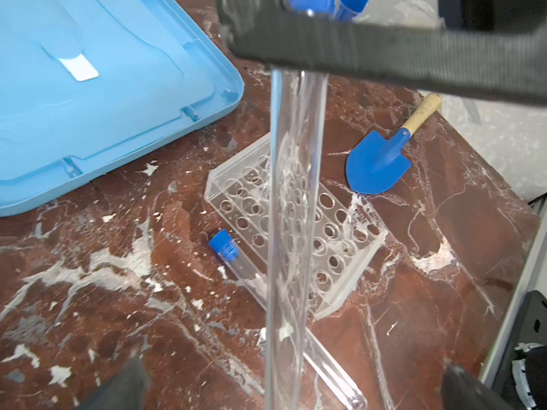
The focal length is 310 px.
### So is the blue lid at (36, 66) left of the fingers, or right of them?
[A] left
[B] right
A

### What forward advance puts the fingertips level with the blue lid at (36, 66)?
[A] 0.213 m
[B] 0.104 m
A

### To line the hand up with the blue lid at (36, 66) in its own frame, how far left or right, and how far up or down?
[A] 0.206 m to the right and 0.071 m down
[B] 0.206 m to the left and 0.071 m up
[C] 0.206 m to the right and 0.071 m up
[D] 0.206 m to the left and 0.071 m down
B

